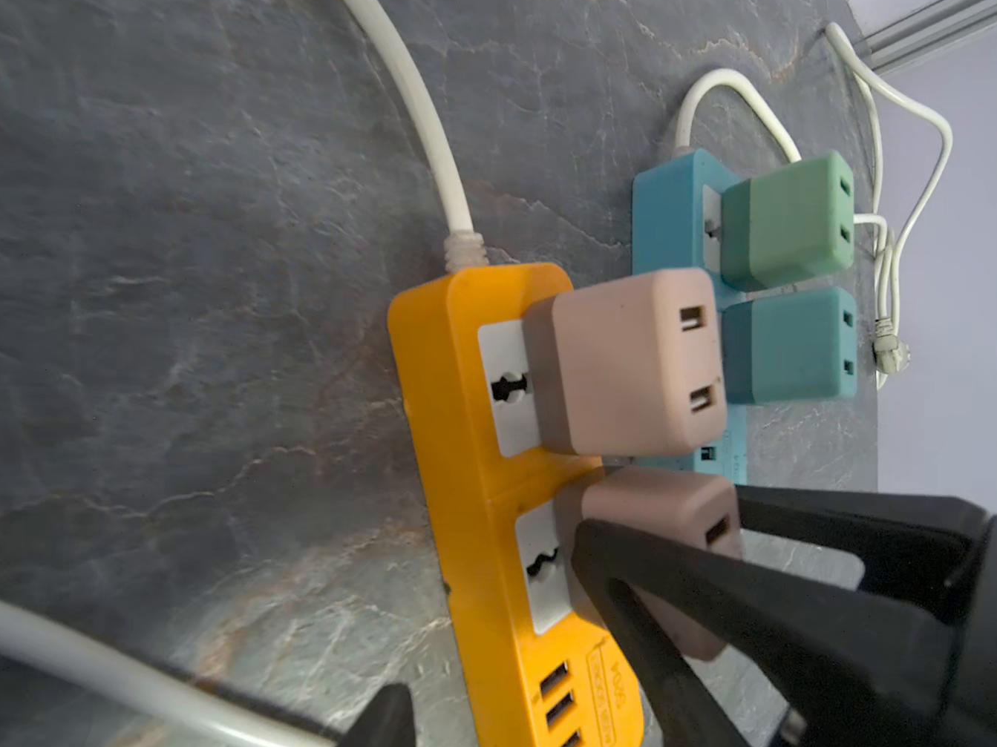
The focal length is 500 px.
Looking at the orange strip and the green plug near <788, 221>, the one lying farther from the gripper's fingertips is the green plug.
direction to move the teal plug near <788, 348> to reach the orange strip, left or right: left
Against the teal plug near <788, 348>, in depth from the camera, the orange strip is closer.
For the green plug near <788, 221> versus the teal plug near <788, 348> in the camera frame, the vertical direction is up.
